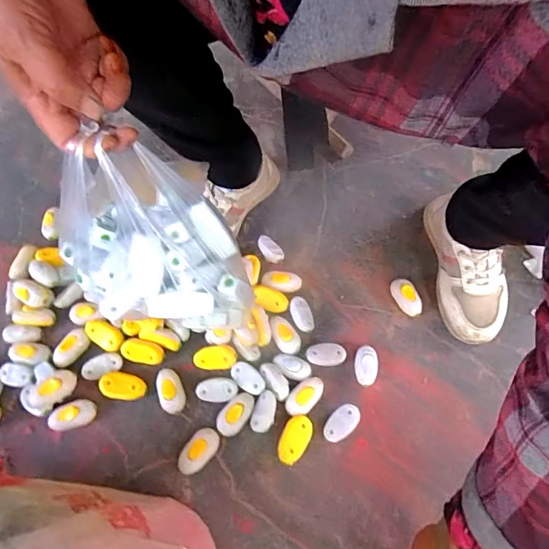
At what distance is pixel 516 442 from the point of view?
29.7 centimetres

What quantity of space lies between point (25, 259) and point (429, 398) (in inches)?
25.27

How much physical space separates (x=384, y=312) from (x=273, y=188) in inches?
11.32

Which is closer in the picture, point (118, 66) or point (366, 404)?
point (118, 66)

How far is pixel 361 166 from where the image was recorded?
0.740 m

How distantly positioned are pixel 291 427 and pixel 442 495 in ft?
0.652

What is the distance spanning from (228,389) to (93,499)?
195 millimetres

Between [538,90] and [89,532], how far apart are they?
0.426 meters

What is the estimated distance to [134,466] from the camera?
533 millimetres

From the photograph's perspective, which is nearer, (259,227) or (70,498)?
(70,498)

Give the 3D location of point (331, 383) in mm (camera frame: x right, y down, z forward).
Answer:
(79, 150, 566)

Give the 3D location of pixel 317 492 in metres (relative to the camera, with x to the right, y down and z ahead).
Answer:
(0.054, 0.270, 0.507)

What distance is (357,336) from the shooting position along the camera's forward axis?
59.6cm

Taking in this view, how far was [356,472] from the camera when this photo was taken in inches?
20.46

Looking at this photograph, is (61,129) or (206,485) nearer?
(61,129)

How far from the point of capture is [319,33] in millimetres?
189

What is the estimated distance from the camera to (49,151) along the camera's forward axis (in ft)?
2.524

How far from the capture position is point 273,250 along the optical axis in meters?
0.640

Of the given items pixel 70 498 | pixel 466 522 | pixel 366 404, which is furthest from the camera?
pixel 366 404

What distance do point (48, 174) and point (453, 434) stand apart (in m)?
0.797

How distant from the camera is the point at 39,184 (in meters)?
0.752

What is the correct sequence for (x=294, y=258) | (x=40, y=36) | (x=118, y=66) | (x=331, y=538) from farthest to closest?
(x=294, y=258)
(x=331, y=538)
(x=118, y=66)
(x=40, y=36)

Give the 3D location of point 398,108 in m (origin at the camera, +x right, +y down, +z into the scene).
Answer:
(0.081, -0.109, 0.269)
